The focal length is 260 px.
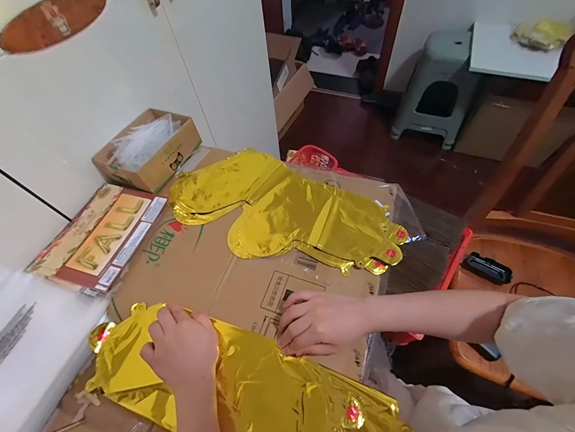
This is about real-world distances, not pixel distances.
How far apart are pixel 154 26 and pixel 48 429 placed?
2.452 feet

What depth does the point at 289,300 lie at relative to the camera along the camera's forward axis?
15.54 inches

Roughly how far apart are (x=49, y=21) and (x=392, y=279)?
2.724 feet

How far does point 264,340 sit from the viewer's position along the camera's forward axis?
0.39 metres

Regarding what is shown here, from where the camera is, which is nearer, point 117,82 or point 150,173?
point 150,173

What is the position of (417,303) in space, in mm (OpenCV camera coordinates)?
(187, 127, 378)

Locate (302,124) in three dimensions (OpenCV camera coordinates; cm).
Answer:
(11.9, -74.8, 214.5)

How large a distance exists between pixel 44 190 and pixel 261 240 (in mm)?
467

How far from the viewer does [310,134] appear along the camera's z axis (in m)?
2.16

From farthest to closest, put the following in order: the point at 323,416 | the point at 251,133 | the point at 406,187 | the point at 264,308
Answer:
1. the point at 406,187
2. the point at 251,133
3. the point at 264,308
4. the point at 323,416

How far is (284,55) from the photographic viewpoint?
5.183ft

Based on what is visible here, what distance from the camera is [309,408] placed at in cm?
33.8

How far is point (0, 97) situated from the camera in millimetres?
479

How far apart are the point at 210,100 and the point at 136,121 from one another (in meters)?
0.79

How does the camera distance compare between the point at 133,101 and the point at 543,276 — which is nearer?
the point at 133,101

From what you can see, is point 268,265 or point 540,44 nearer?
point 268,265

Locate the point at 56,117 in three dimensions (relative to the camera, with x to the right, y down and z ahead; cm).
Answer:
(-48.9, -20.9, 55.3)

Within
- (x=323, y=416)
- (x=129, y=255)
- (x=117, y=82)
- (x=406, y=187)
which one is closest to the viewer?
(x=323, y=416)

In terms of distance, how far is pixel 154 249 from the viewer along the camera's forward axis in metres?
0.49

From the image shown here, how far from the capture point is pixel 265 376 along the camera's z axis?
362 millimetres

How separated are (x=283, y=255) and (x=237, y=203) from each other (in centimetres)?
15.0

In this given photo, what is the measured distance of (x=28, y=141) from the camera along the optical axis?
0.52 m

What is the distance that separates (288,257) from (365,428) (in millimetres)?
250
